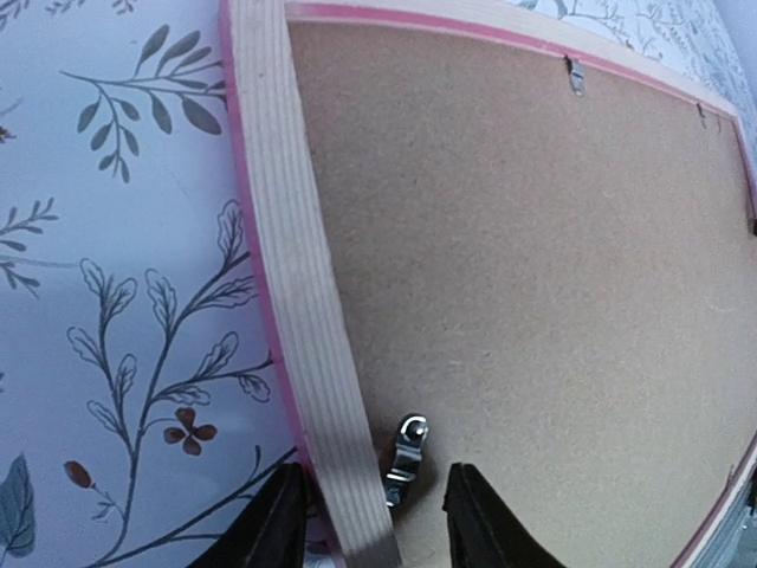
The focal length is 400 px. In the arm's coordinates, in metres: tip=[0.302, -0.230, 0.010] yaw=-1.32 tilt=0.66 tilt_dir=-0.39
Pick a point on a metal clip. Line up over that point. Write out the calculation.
Metal clip: pixel (414, 426)
Where the gripper would land: (376, 482)
Gap right in the image ~ 0.014 m
Gap up in the image ~ 0.012 m
Image right, in the arm's axes = (cos(yaw), sin(yaw)) = (cos(-1.32), sin(-1.32)) = (0.248, -0.969)
Image up, in the arm's axes = (-sin(yaw), cos(yaw)) = (0.969, 0.248)
Move = gap right * image right + gap up * image up = 0.014 * (0.248, -0.969) + 0.012 * (0.969, 0.248) = (0.015, -0.011) m
Goal = tip + move = (0.302, -0.230) + (0.015, -0.011) = (0.317, -0.241) m
Distance to move = sqrt(0.015**2 + (-0.011)**2) = 0.019 m
Already lined up (within 0.02 m)? 0.019 < 0.02, so yes
